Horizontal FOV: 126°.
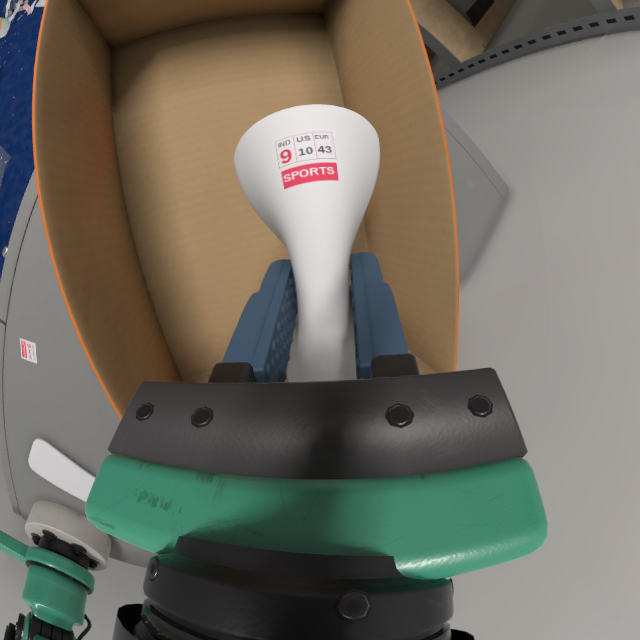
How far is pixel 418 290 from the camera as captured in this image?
18.5 cm

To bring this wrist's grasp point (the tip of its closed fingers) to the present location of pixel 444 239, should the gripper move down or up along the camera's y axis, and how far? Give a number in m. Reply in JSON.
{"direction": "up", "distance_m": 0.025}

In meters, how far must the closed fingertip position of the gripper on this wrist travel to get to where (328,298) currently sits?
0.026

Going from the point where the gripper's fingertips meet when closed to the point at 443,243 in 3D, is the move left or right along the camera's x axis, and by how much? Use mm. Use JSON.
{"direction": "right", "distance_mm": 66}

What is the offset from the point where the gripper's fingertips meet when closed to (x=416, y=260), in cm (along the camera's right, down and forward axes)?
(6.0, -1.9, 5.7)

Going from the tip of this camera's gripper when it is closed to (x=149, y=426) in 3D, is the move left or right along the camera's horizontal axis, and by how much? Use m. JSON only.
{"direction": "left", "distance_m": 0.035}

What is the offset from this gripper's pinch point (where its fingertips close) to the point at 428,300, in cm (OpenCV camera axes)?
(6.7, 0.6, 5.7)

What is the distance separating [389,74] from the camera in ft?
0.421

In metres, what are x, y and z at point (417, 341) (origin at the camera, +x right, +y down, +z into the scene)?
(0.071, 0.016, 0.203)

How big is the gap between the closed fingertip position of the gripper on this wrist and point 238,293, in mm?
125

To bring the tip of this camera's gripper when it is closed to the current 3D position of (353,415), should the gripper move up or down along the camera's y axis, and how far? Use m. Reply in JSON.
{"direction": "down", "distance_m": 0.035}

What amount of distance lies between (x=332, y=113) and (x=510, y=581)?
285 millimetres

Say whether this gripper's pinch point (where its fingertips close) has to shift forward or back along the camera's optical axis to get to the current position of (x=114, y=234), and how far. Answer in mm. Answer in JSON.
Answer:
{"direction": "forward", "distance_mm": 31}

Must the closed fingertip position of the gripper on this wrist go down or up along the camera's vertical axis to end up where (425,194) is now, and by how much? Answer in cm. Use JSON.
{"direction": "up", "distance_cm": 5.2}

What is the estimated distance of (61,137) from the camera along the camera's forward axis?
0.272 feet

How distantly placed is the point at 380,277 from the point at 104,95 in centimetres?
23.5

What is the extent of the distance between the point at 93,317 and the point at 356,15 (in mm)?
251

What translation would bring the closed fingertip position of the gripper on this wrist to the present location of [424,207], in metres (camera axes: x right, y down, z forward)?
(0.058, -0.046, 0.032)

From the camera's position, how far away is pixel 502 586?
11.3 cm

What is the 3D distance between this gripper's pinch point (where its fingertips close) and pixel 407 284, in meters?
0.097
